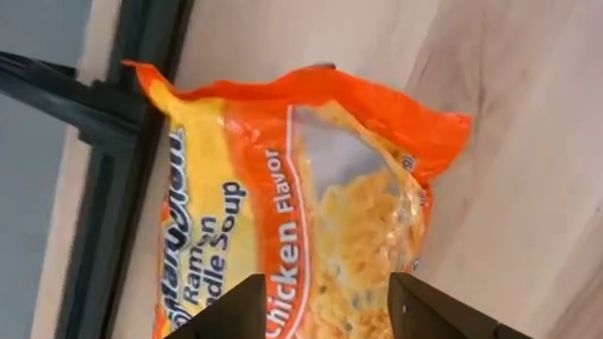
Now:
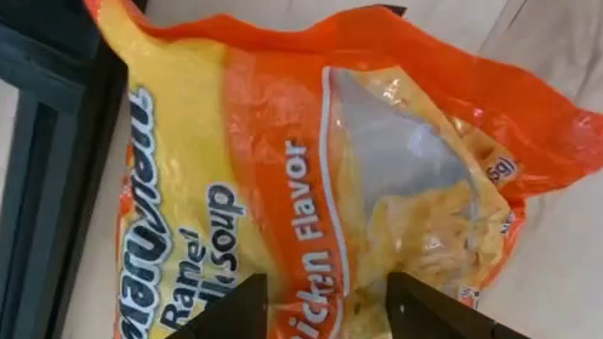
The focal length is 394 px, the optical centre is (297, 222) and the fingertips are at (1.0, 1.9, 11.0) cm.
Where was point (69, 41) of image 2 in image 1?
[126, 112]
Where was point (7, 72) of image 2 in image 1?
[85, 135]
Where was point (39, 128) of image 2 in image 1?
[102, 173]
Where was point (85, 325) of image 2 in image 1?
[132, 312]
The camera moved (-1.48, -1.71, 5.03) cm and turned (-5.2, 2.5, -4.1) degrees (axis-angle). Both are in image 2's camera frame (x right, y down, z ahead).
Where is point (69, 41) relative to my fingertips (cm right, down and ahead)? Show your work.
Same point in image 1: (126, 112)
Lens distortion: small
Without the rotation = (126, 112) rotated by (5.2, -2.5, 4.1) degrees = (109, 56)
Disparity in x = 109 - 69 = 40 px
Pixels from centre = 109 - 297 = -188 px
Depth = (focal length * move right - pixels from centre * move ahead) / disparity = (394 * (-1.48) - (-188) * 5.03) / 40 = (-583.12 - (-945.64)) / 40 = 362.52 / 40 = 9.1 cm
Right of the camera = (x - centre x) * depth / focal length = (69 - 297) * 9.1 / 394 = -5.3 cm
Down from the camera = (y - centre y) * depth / focal length = (41 - 222) * 9.1 / 394 = -4.2 cm
From the fingertips = (right, down, depth) - fingertips = (-5.3, -4.2, 9.1) - (1.0, 1.9, 11.0) = (-6.3, -6.1, -1.9) cm
Is that point where the fingertips would close? no
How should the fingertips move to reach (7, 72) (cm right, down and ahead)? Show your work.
Same point in image 1: (85, 135)
Lens distortion: small
Without the rotation = (85, 135) rotated by (5.2, -2.5, 4.1) degrees = (65, 77)
Disparity in x = 65 - 7 = 58 px
Pixels from centre = 65 - 297 = -232 px
Depth = (focal length * move right - pixels from centre * move ahead) / disparity = (394 * (-1.48) - (-232) * 5.03) / 58 = (-583.12 - (-1166.96)) / 58 = 583.84 / 58 = 10.1 cm
Right of the camera = (x - centre x) * depth / focal length = (7 - 297) * 10.1 / 394 = -7.4 cm
Down from the camera = (y - centre y) * depth / focal length = (72 - 222) * 10.1 / 394 = -3.8 cm
From the fingertips = (right, down, depth) - fingertips = (-7.4, -3.8, 10.1) - (1.0, 1.9, 11.0) = (-8.4, -5.7, -0.9) cm
Is that point where the fingertips would close? no
